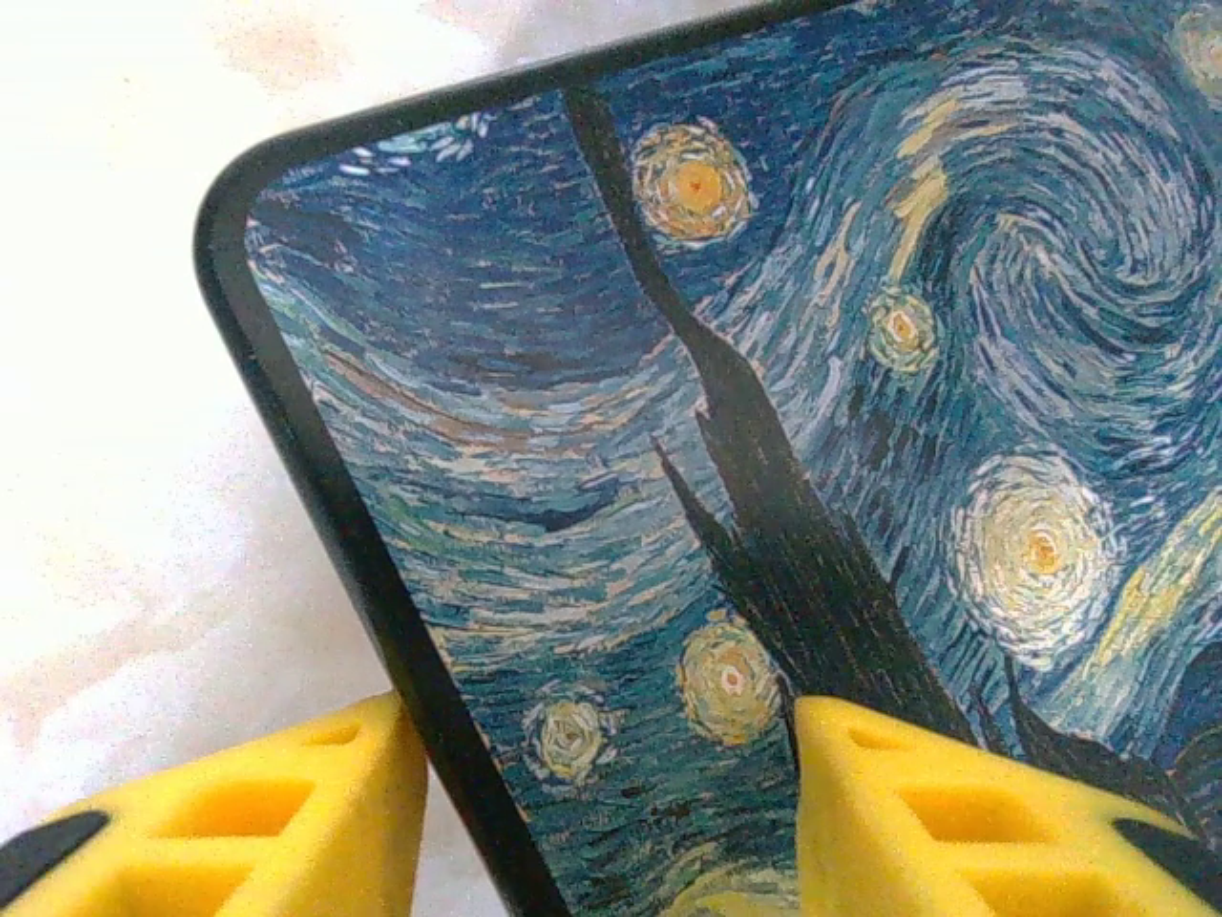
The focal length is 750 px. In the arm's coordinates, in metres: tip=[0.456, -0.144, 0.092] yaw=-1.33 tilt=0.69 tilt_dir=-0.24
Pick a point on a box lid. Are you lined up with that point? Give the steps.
Box lid: at (764, 383)
Where the gripper would land if it went straight down: (604, 739)
Gap right in the picture ≈ 0.018 m
Gap up in the picture ≈ 0.045 m
Picture right, in the arm's axes = (cos(yaw), sin(yaw)) = (cos(-1.33), sin(-1.33)) = (0.238, -0.971)
Picture up, in the arm's axes = (-sin(yaw), cos(yaw)) = (0.971, 0.238)
Move = gap right × picture right + gap up × picture up = 0.018 × (0.238, -0.971) + 0.045 × (0.971, 0.238) = (0.048, -0.007) m
Target = tip + move = (0.456, -0.144) + (0.048, -0.007) = (0.504, -0.151) m
Length of the move = √(0.048² + (-0.007)²) = 0.049 m
Lined up (within 0.02 m)? 0.049 ≥ 0.02, so no
